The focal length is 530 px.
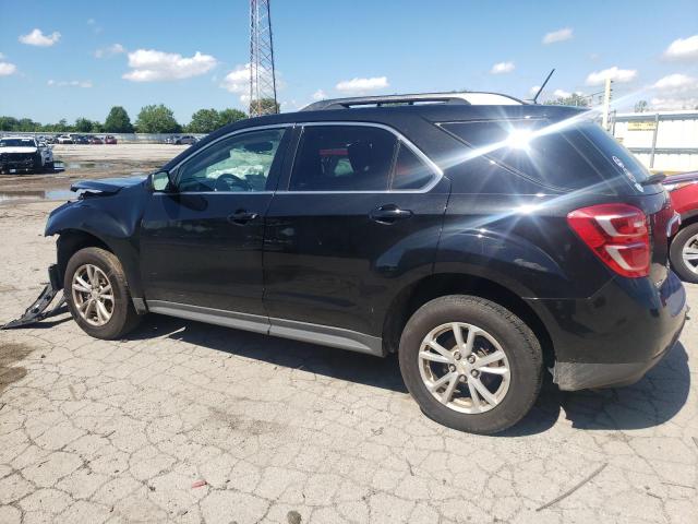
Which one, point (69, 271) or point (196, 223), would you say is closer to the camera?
point (196, 223)

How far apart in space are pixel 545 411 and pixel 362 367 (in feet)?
4.33

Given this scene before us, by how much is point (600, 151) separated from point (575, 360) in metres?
1.13

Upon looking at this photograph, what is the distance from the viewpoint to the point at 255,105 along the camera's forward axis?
208ft

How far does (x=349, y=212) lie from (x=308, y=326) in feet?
2.73

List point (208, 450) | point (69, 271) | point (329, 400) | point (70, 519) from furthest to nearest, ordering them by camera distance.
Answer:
point (69, 271) → point (329, 400) → point (208, 450) → point (70, 519)

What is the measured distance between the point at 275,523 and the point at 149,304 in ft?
7.86

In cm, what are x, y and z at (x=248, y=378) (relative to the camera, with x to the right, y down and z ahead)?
(-72, 83, 376)

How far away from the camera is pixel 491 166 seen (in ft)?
9.27

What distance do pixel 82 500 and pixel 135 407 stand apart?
0.88 meters

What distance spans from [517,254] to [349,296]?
1048mm

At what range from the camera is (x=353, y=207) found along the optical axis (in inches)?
124

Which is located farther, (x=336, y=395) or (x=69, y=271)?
(x=69, y=271)

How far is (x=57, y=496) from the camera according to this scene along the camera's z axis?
2541 millimetres

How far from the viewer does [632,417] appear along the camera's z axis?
10.2 feet

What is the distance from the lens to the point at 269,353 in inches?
166

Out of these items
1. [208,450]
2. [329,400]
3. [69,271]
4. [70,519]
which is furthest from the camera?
[69,271]

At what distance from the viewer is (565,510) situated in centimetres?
237

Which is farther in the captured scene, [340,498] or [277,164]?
[277,164]

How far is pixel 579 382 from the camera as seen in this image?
2725 mm

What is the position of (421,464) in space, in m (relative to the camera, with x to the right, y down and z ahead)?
(0.38, 1.05, 2.73)

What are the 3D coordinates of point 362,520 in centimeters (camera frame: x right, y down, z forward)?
(6, 115, 234)

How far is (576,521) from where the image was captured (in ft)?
7.54
